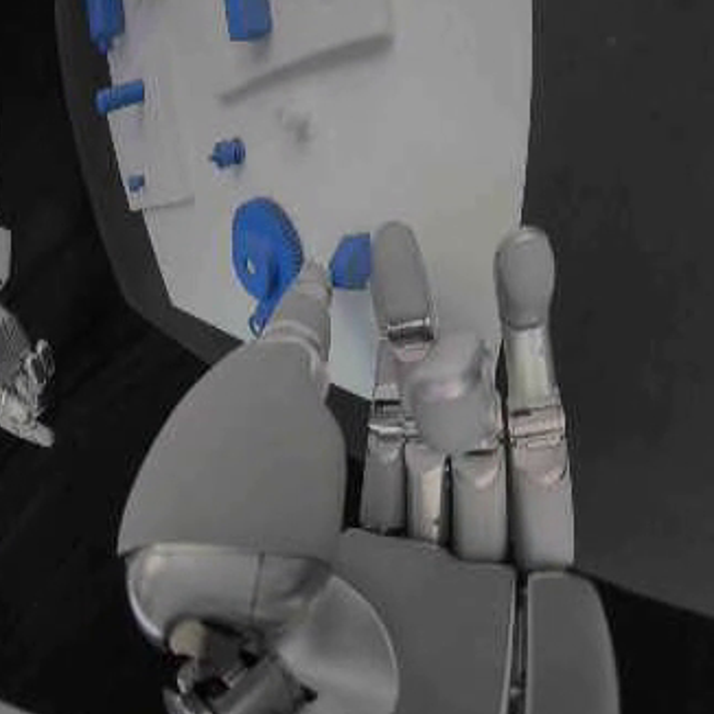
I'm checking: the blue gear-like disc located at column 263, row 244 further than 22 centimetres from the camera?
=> Nope
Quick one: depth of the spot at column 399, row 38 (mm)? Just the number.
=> 91
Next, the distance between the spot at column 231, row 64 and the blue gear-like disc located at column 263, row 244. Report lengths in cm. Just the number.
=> 8.6
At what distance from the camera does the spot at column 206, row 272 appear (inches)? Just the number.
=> 10.0
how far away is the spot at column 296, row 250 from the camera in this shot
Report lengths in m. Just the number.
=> 0.165
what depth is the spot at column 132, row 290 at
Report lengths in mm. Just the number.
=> 497
